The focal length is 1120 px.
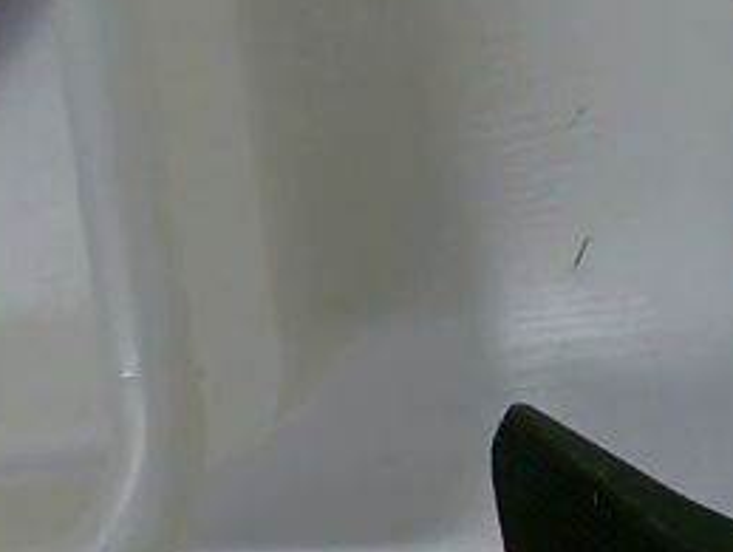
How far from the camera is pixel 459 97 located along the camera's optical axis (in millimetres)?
320

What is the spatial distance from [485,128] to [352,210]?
0.147 ft

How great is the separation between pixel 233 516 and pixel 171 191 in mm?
149

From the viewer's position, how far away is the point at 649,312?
29.9 cm

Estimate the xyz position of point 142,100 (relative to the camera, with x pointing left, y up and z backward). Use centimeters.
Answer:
(4.5, 3.5, -21.9)

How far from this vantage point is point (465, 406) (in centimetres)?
31.4

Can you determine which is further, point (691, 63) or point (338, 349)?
point (338, 349)

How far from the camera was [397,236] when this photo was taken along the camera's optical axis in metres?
0.32

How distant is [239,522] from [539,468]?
222 millimetres

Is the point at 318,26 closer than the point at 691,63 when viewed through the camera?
No

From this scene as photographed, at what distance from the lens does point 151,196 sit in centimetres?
21.5

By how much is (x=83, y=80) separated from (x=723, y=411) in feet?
0.58

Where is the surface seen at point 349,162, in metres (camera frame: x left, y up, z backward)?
(0.006, 0.033, -0.331)

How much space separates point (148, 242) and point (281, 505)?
143 mm

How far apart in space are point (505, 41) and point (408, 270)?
69 mm

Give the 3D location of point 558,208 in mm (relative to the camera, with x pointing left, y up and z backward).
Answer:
(-50, 18, -308)

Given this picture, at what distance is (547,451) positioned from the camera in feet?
0.42

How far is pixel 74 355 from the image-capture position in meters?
0.36

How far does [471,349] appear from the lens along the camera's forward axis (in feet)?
1.03

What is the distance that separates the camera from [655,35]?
0.990ft
